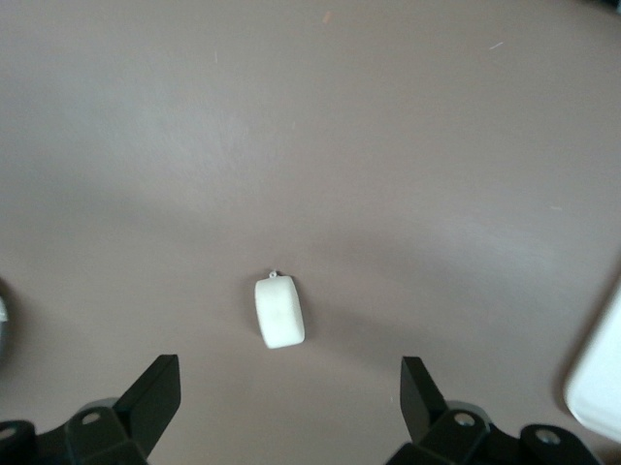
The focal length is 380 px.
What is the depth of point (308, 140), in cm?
34.6
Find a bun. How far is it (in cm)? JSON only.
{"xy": [279, 310], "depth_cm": 33.5}
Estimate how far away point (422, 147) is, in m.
0.349
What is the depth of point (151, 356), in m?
0.366
